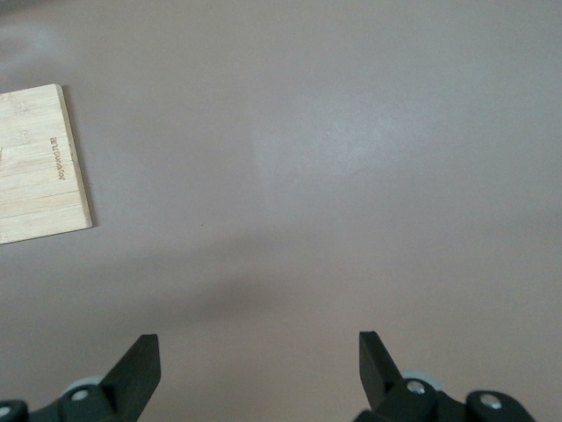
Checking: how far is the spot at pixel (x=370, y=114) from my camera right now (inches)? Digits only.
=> 21.4
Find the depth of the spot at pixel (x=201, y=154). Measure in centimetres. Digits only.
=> 55.6
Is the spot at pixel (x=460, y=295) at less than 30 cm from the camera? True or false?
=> False
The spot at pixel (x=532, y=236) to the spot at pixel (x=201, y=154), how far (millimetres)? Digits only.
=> 561
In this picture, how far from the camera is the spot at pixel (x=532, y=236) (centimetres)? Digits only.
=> 55.4
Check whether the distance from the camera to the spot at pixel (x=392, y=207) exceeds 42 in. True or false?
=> False
